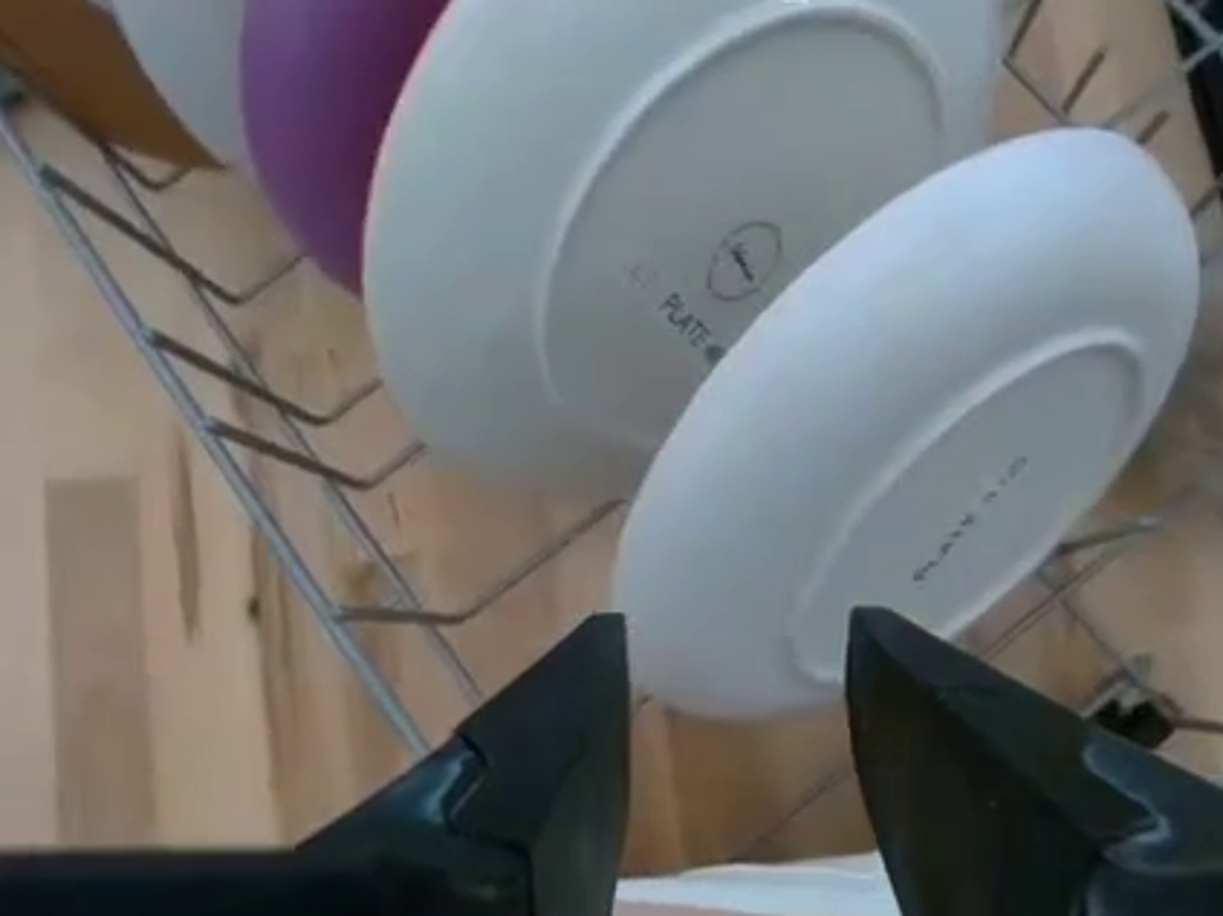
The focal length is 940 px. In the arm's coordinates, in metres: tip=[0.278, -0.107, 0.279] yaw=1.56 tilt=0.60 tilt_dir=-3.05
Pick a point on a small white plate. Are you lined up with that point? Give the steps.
Small white plate: at (915, 423)
Going straight down, the gripper lands at: (718, 700)
Gap right in the picture ≈ 0.042 m
Gap up in the picture ≈ 0.057 m
Picture right, in the arm's axes = (cos(yaw), sin(yaw)) = (cos(1.56), sin(1.56)) = (0.011, 1.000)
Picture up, in the arm's axes = (-sin(yaw), cos(yaw)) = (-1.000, 0.011)
Move = gap right × picture right + gap up × picture up = 0.042 × (0.011, 1.000) + 0.057 × (-1.000, 0.011) = (-0.057, 0.043) m
Goal = tip + move = (0.278, -0.107) + (-0.057, 0.043) = (0.221, -0.064) m
Length of the move = √((-0.057)² + 0.043²) = 0.071 m
Lined up (within 0.02 m)? 0.071 ≥ 0.02, so no
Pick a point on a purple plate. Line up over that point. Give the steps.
Purple plate: at (331, 36)
Going straight down, the gripper lands at: (718, 700)
Gap right in the picture ≈ -0.092 m
Gap up in the picture ≈ 0.155 m
Picture right, in the arm's axes = (cos(yaw), sin(yaw)) = (cos(1.56), sin(1.56)) = (0.011, 1.000)
Picture up, in the arm's axes = (-sin(yaw), cos(yaw)) = (-1.000, 0.011)
Move = gap right × picture right + gap up × picture up = -0.092 × (0.011, 1.000) + 0.155 × (-1.000, 0.011) = (-0.156, -0.090) m
Goal = tip + move = (0.278, -0.107) + (-0.156, -0.090) = (0.122, -0.197) m
Length of the move = √((-0.156)² + (-0.090)²) = 0.180 m
Lined up before the move (within 0.02 m)? 0.180 ≥ 0.02, so no
